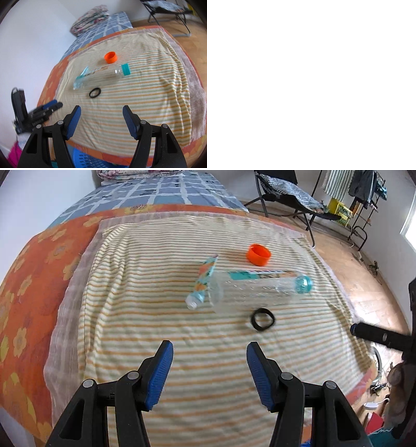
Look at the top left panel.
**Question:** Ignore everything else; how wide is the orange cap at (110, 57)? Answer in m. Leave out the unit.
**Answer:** 0.046

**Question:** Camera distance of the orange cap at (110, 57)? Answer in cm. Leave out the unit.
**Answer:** 29.0

